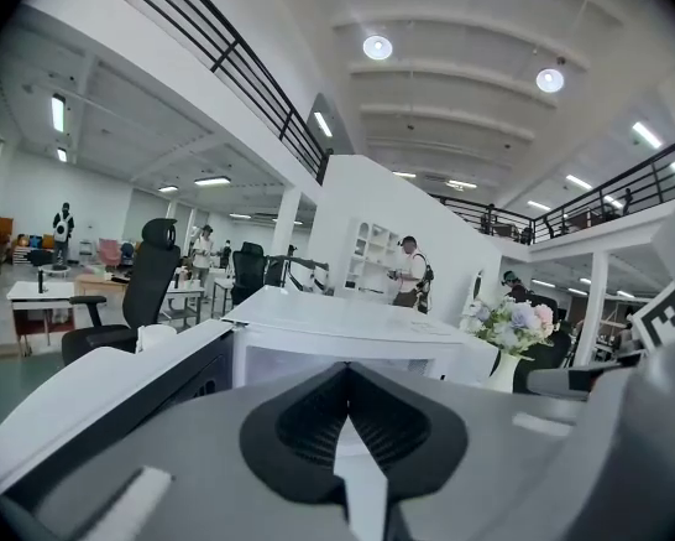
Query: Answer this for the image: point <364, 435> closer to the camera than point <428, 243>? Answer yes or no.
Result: Yes
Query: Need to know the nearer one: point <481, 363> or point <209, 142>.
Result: point <481, 363>
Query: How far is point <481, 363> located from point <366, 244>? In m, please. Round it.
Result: 2.7
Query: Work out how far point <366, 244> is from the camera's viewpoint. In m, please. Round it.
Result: 2.8
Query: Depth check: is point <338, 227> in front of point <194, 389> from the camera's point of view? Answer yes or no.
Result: No
